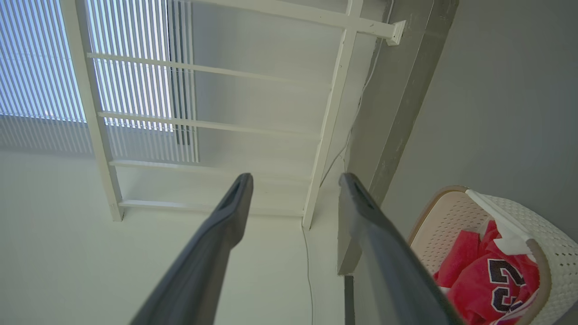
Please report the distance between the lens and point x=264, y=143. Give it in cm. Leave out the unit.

114.7

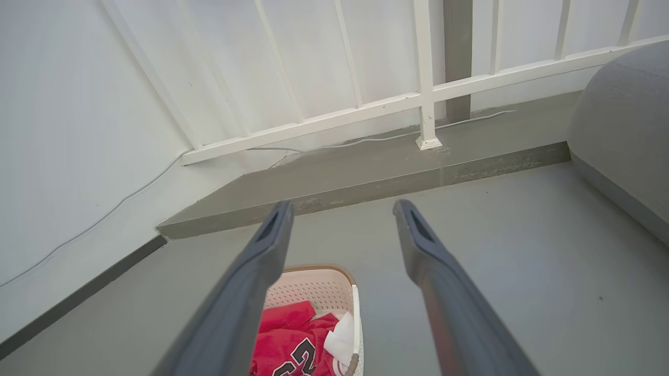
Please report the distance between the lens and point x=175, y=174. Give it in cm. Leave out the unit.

94.3

